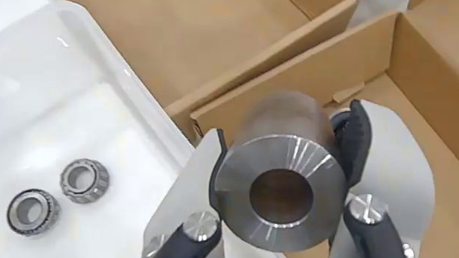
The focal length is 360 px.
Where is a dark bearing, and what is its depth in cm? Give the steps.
Position in the image: (85, 180)
Edge pixels: (60, 181), (108, 181)
Size in pixels = 108 - 60 = 48 px
Actual size ~ 3.9 cm
Distance = focal length * actual size / size in pixels = 360 * 3.9 / 48 = 29.2 cm
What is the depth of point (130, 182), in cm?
31.1
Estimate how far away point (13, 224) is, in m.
0.28
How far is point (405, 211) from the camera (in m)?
0.09
